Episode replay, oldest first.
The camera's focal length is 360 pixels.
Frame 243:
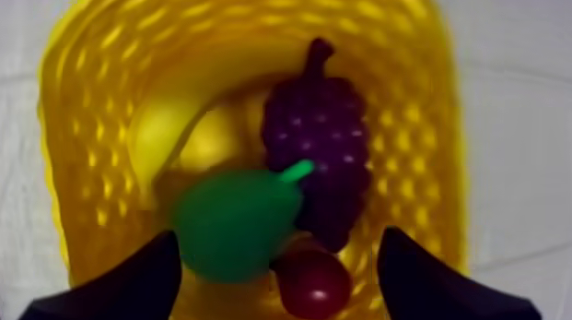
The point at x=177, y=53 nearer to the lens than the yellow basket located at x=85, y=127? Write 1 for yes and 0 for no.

0

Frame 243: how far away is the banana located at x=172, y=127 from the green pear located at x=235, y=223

6.5 cm.

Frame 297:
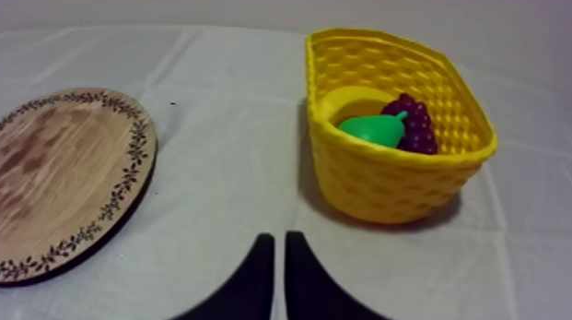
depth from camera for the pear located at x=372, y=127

34.5 cm.

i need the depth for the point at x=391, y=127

34.9 cm.

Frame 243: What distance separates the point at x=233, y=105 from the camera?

22.4 cm.

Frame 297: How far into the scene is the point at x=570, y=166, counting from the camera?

42.3 cm.

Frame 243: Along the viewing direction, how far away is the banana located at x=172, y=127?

19.1 cm.

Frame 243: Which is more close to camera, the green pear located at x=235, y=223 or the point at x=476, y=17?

The green pear located at x=235, y=223.

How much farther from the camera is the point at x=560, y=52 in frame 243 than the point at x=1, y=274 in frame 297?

3.7 cm.

